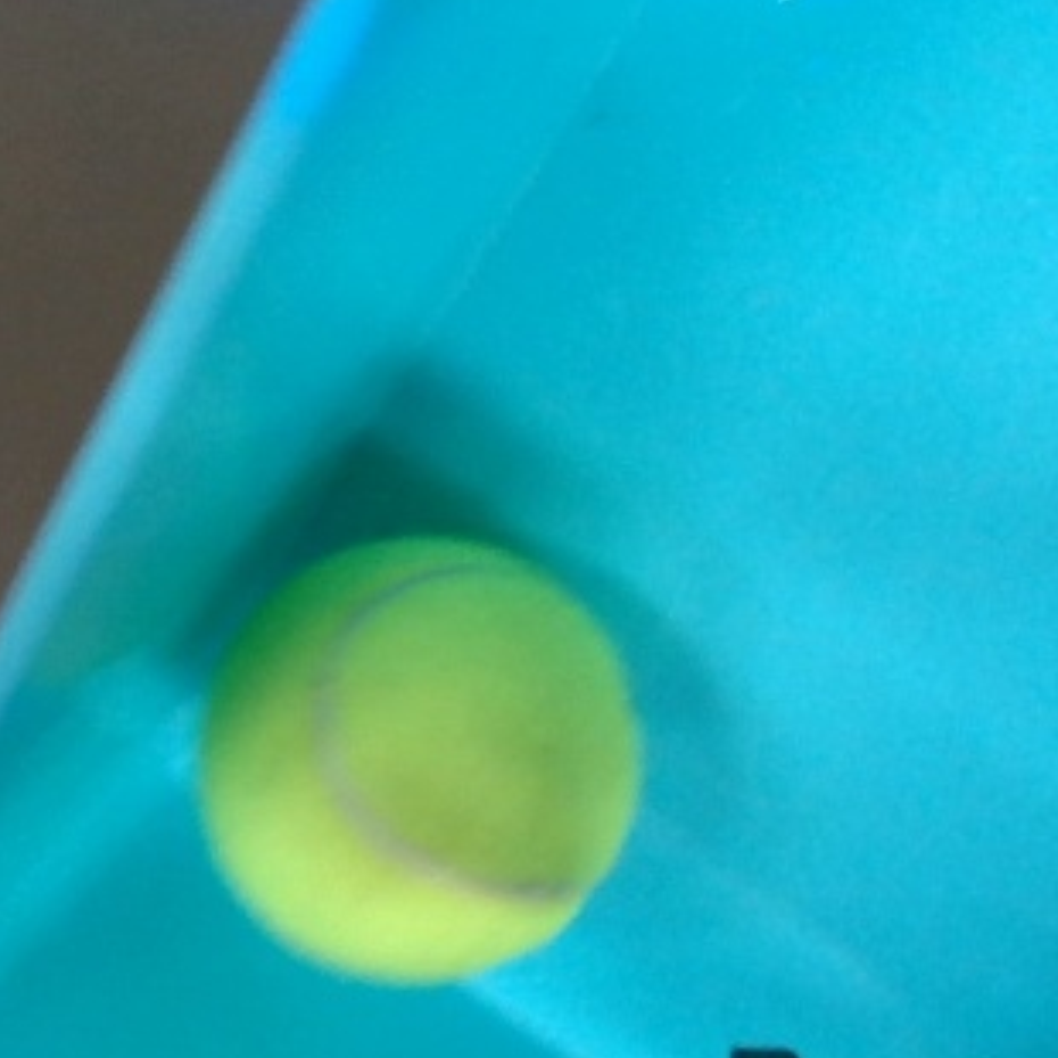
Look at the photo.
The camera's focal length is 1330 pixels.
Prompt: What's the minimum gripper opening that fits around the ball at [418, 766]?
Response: about 6.7 cm

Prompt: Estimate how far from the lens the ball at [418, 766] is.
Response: about 18.3 cm

